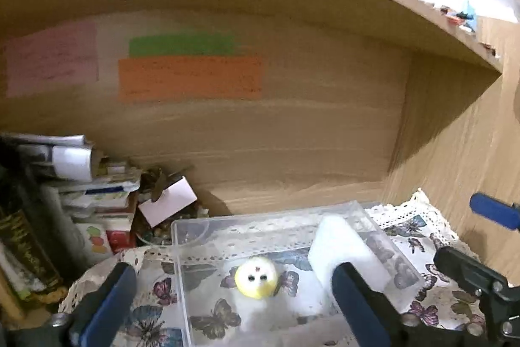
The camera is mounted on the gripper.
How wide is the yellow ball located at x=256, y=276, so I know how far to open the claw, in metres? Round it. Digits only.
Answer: 0.05
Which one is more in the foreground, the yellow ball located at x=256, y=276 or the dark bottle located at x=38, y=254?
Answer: dark bottle
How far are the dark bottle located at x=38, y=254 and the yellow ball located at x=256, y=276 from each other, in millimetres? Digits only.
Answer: 230
